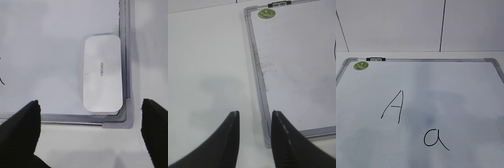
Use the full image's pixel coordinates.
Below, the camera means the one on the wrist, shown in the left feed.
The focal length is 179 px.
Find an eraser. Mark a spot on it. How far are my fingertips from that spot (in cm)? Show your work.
Where the fingertips would meet: pixel (89, 111), depth ≈ 12.1 cm
Eraser: pixel (103, 73), depth ≈ 31.6 cm
Forward = object depth − fingertip depth = 31.6 − 12.1 = 19.5 cm
Right of the fingertips ≈ 2.2 cm
Down from the fingertips ≈ -2.6 cm
Straight-line distance = √(forward² + right² + down²) = √(19.5² + 2.2² + (-2.6)²) = 19.8 cm
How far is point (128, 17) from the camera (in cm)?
34.0
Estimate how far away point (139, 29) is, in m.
0.33
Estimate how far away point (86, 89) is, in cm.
31.1
